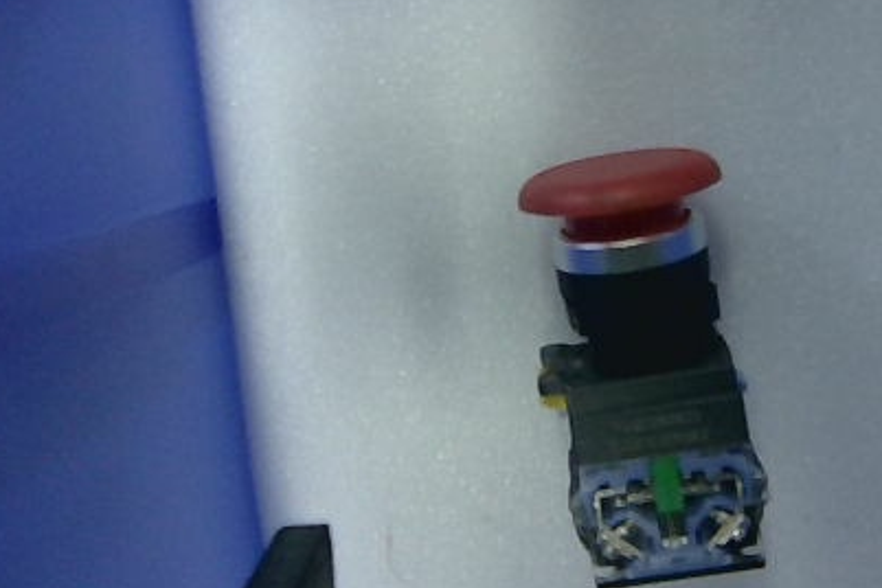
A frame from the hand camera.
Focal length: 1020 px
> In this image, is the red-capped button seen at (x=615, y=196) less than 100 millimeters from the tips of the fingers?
yes
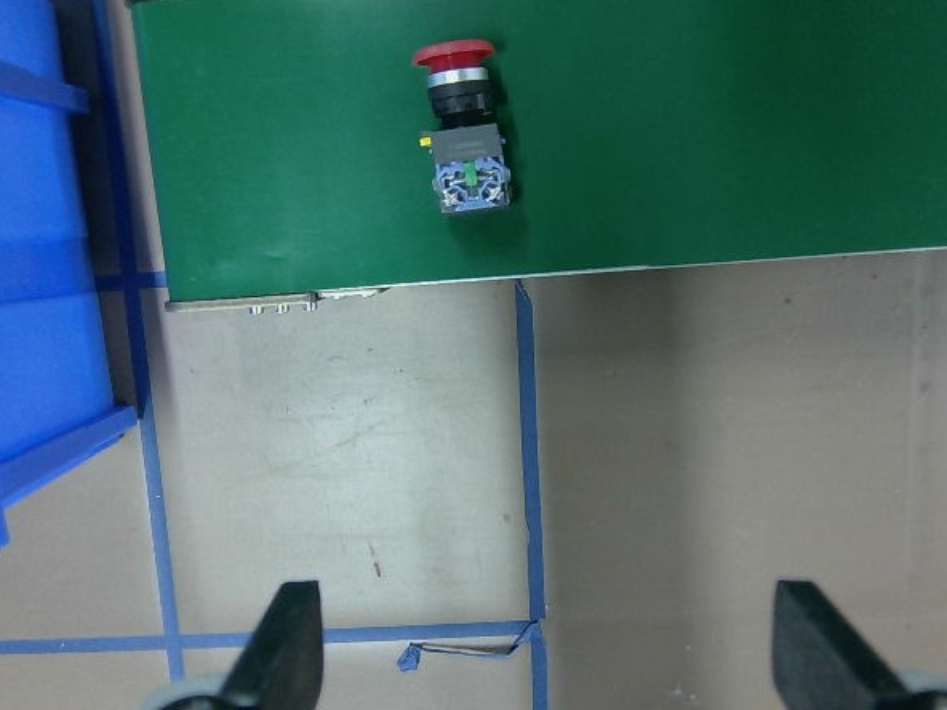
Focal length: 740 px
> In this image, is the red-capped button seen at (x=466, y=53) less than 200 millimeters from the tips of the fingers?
no
